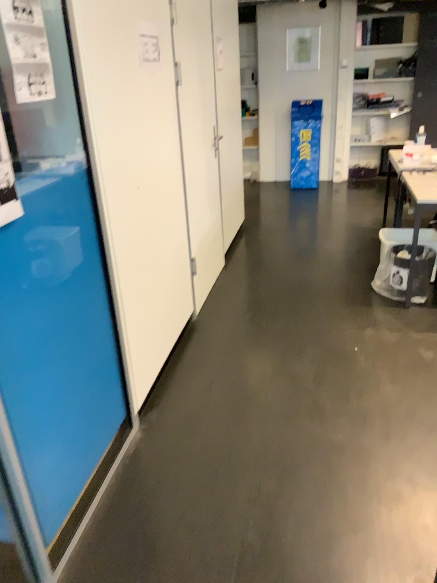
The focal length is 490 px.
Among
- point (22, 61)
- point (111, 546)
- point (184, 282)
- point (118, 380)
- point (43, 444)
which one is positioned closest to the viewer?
point (22, 61)

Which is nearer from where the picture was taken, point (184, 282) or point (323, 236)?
point (184, 282)

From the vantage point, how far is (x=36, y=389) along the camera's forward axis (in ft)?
4.95

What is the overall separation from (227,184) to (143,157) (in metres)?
1.98

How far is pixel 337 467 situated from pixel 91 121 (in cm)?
166

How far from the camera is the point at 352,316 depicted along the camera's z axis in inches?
124

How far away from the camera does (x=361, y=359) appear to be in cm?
268

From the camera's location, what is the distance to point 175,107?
2.72m

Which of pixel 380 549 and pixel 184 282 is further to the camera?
pixel 184 282

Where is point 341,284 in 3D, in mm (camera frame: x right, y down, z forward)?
(912, -3, 3590)

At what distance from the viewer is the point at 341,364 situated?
2652 mm

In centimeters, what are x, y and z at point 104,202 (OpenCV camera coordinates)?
(-43, -32, 188)

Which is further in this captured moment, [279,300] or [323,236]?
[323,236]

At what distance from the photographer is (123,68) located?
1.95 metres

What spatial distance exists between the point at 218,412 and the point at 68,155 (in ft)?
4.39

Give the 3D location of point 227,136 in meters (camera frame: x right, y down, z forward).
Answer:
(0.08, -1.24, 4.09)

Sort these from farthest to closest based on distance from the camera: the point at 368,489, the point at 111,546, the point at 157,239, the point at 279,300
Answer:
the point at 279,300, the point at 157,239, the point at 368,489, the point at 111,546

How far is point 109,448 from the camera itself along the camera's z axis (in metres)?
2.11

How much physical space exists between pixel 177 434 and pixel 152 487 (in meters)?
0.31

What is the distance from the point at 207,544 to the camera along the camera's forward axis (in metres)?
1.69

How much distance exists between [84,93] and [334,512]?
1.77m

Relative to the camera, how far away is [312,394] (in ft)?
7.97

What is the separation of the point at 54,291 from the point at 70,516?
0.82 metres
